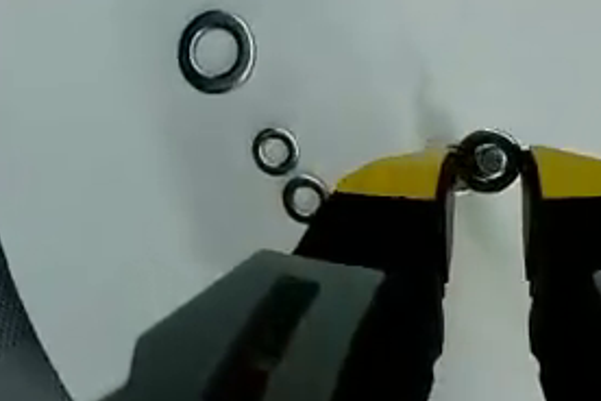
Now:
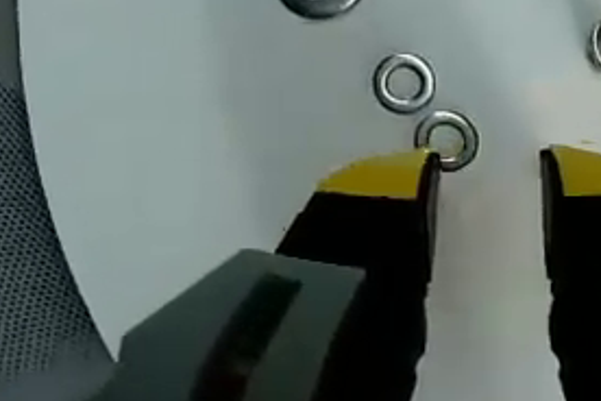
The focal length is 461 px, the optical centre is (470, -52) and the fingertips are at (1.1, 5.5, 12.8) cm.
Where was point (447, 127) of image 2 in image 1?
[307, 188]
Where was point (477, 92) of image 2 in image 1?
[333, 162]
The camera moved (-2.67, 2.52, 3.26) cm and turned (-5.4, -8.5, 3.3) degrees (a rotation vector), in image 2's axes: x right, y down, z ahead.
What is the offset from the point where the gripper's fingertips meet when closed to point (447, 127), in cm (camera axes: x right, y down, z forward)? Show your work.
Same point in image 1: (307, 188)
Lens distortion: too large to triangulate
Estimated depth ≈ 13.4 cm
Right of the camera ≈ -0.7 cm
Down from the camera ≈ 5.5 cm
From the fingertips = (right, down, depth) - fingertips = (-0.7, 5.5, 13.4) - (1.1, 5.5, 12.8) = (-1.8, 0.0, 0.6) cm
Would closing now pinch that exact spot? maybe
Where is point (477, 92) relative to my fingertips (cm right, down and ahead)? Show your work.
Same point in image 1: (333, 162)
Lens distortion: too large to triangulate
Estimated depth ≈ 13.8 cm
Right of the camera ≈ 0.2 cm
Down from the camera ≈ 4.5 cm
From the fingertips = (right, down, depth) - fingertips = (0.2, 4.5, 13.8) - (1.1, 5.5, 12.8) = (-0.9, -1.0, 1.0) cm
Would closing now pinch that exact spot? maybe
